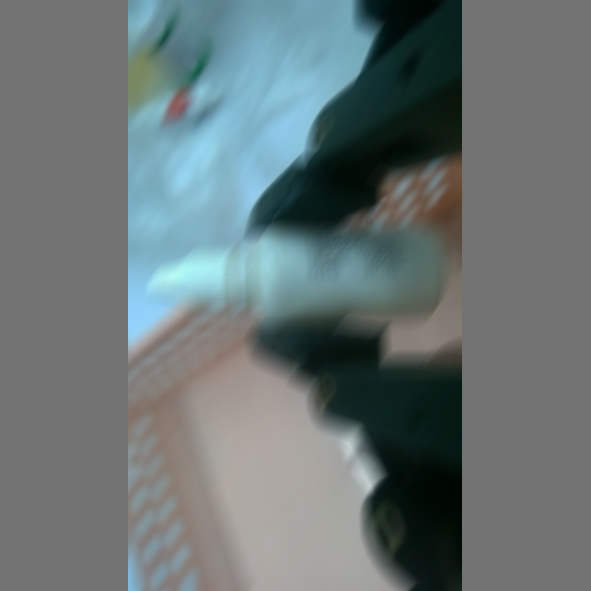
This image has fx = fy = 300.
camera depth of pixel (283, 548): 19 centimetres
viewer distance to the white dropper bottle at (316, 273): 8 centimetres
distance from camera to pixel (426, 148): 6 centimetres
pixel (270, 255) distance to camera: 8 centimetres
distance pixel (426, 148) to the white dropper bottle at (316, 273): 4 centimetres
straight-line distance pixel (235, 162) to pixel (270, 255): 20 centimetres
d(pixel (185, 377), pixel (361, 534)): 15 centimetres
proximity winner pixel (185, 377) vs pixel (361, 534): pixel (361, 534)
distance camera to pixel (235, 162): 25 centimetres
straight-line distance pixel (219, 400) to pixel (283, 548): 10 centimetres
